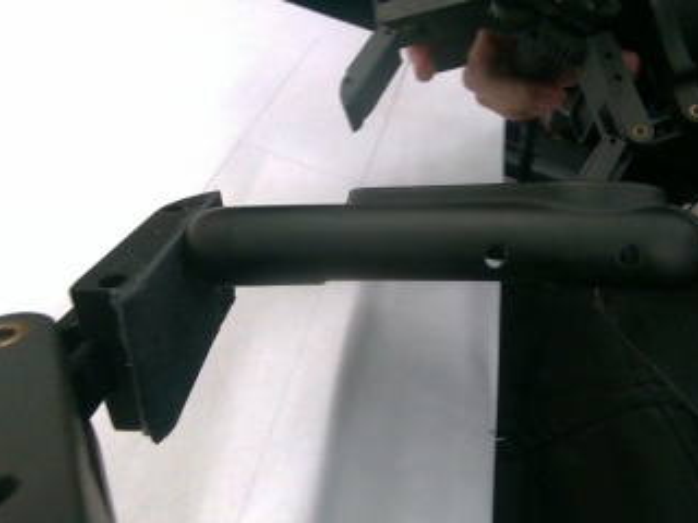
Relative to the camera, the surface at 542,83 sits at a depth of 0.224 m.
The camera sees the surface at 136,35 at a depth of 0.404 m.
The surface at 542,83 and the surface at 136,35 are 0.339 m apart.
Between the surface at 149,46 and the surface at 225,456, the one that comes first in depth is the surface at 225,456.
The distance from the camera to the surface at 230,256 is 0.086 m.
